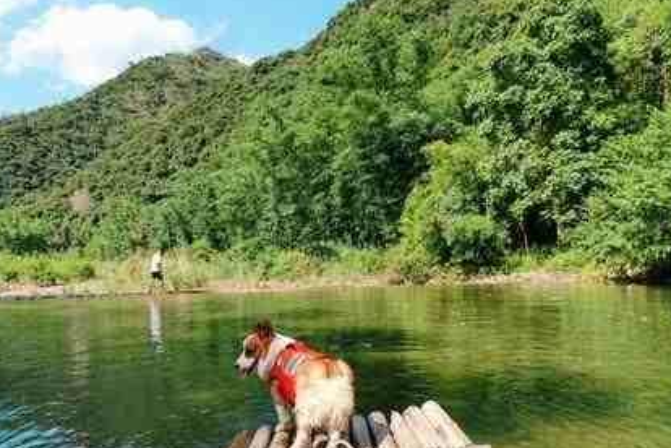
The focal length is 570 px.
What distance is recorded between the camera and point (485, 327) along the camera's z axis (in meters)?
12.6

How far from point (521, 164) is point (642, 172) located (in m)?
10.5

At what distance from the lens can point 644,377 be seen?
7.60 meters

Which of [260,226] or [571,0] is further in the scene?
[260,226]

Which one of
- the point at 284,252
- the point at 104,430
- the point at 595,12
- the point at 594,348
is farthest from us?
the point at 284,252

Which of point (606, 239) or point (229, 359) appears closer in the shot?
point (229, 359)

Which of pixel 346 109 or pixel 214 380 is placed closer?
pixel 214 380

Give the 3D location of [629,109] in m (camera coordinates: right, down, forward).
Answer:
(14.25, -5.50, 29.25)

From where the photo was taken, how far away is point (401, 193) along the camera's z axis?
41.9 m

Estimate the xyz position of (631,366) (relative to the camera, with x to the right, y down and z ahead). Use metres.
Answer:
(4.17, 2.02, 8.29)

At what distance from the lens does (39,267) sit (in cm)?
3315

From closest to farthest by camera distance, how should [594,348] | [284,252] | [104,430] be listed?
[104,430] < [594,348] < [284,252]

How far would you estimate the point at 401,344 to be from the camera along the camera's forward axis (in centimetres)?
1084

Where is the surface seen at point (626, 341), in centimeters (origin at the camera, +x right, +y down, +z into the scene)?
(501, 205, 1014)

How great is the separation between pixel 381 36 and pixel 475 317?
1472 inches

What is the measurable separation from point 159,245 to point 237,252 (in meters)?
15.8

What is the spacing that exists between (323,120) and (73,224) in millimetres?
42217

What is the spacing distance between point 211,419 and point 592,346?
6.79 metres

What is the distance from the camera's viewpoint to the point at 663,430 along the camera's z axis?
5.54 m

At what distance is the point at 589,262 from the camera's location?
85.7ft

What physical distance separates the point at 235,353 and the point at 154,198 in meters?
70.7

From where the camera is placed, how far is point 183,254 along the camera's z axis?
119 ft

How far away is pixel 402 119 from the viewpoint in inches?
1592
